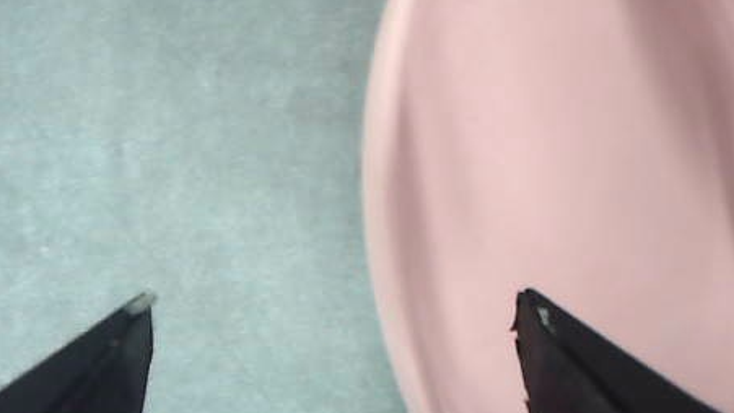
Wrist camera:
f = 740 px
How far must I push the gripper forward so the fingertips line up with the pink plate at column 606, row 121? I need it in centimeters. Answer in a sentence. Along the gripper's pointing direction, the pink plate at column 606, row 121 lies ahead of the fingertips by 11.9 centimetres.
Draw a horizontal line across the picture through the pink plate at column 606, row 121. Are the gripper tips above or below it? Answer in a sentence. In the picture, the gripper tips are below the pink plate at column 606, row 121.
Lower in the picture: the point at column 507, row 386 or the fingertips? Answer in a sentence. In the picture, the point at column 507, row 386 appears lower than the fingertips.
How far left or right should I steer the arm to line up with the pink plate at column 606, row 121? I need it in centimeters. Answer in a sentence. Centering the tool tip on the pink plate at column 606, row 121 calls for a sideways translation of 8.6 centimetres right.
